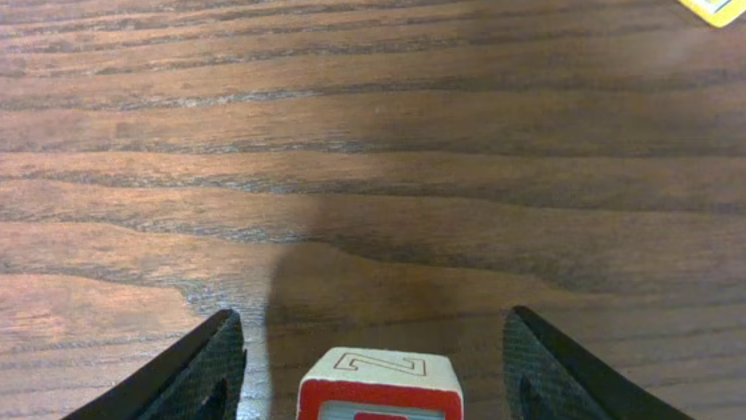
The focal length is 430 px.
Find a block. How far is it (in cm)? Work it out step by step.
Pixel: (367, 387)
Endpoints: (300, 387), (460, 387)
Apparent size = 460 − 300 = 160 px
Real size ≈ 2.9 cm
Depth = focal length × real size / apparent size = 430 × 2.9 / 160 = 7.8 cm
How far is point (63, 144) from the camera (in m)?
0.126
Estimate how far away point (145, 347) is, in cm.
11.2
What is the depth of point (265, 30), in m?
0.127
